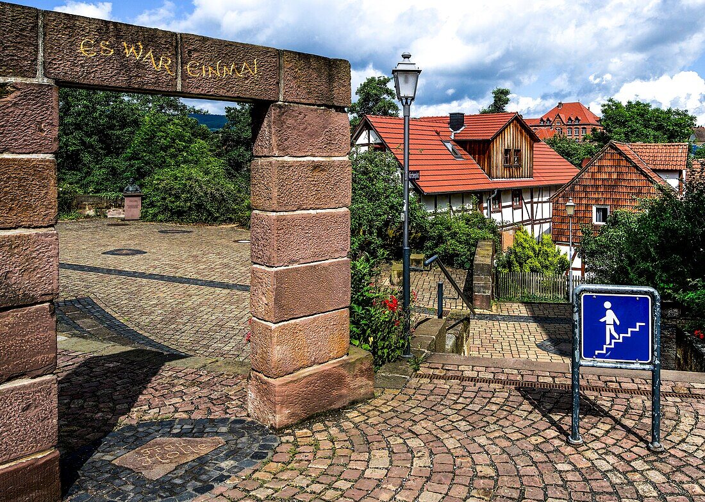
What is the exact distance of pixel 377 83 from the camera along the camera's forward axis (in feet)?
149

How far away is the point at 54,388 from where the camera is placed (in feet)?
12.5

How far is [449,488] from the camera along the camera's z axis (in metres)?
4.08

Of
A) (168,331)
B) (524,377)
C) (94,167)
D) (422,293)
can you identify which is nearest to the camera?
(524,377)

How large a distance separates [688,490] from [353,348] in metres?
2.92

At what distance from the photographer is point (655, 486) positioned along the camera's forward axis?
4.11m

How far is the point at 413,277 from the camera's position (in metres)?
16.9

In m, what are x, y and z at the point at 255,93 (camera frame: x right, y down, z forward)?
(-0.74, -1.20, 4.73)

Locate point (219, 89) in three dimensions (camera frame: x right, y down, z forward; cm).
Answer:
(-98, -118, 454)

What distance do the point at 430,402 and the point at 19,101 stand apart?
159 inches

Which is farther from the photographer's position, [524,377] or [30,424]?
[524,377]

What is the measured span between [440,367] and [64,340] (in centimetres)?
483

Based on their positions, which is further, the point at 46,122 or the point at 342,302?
the point at 342,302

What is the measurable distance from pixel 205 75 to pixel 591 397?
4.39m

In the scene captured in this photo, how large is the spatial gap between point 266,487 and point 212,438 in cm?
92

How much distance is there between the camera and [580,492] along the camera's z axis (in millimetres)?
4043

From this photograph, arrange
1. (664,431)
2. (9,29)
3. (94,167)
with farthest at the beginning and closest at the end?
(94,167)
(664,431)
(9,29)

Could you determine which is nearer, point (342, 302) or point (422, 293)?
point (342, 302)

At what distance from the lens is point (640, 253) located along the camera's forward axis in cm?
1109

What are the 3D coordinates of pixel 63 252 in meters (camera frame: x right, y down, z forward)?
(-7.74, 0.03, 16.55)

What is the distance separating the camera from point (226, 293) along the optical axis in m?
12.1

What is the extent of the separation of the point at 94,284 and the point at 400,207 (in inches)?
365

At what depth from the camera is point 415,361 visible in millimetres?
6703
